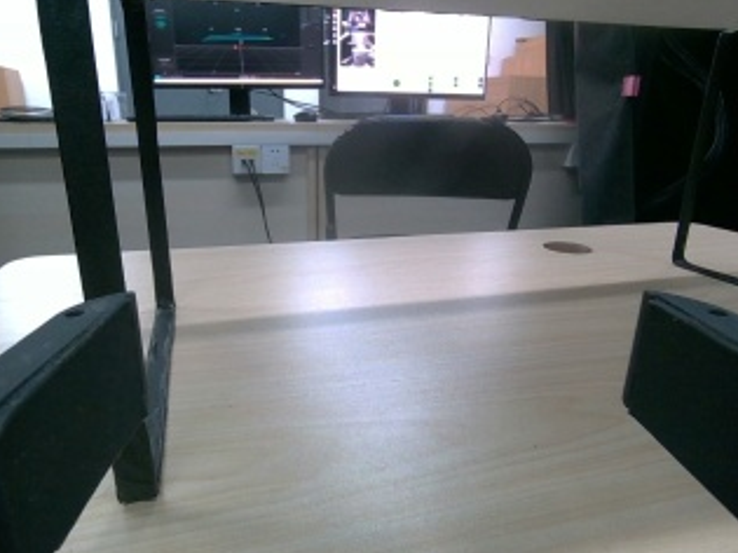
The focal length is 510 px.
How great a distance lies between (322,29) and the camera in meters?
1.782

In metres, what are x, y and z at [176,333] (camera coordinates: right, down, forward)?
(-0.131, 0.039, 0.338)

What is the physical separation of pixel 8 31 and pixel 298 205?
2.987 meters

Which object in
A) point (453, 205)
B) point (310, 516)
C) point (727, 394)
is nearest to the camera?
point (727, 394)

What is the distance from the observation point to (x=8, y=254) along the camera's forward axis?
1354 millimetres

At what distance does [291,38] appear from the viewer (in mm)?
1757

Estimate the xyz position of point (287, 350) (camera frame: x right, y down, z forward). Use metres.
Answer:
(-0.053, 0.047, 0.322)

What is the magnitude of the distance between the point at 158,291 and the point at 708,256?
0.532 metres

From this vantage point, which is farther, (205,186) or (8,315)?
(205,186)

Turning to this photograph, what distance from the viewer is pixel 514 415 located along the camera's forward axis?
26.1 cm

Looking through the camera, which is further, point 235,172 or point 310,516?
point 235,172

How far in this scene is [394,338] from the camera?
34.3 centimetres

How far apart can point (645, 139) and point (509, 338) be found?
1.395 m

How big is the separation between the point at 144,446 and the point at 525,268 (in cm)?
40.2

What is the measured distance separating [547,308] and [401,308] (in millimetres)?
113

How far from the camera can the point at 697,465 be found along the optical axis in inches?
3.53

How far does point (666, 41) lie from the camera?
1424 mm

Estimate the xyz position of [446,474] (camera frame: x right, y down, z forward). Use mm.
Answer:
(32, 83, 217)

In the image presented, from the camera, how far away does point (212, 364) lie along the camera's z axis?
0.301 m

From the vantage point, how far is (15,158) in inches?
50.77

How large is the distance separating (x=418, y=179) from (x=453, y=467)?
0.914 meters

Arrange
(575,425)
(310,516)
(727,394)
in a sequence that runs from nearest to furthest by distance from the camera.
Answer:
(727,394) → (310,516) → (575,425)

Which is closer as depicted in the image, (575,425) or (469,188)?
(575,425)
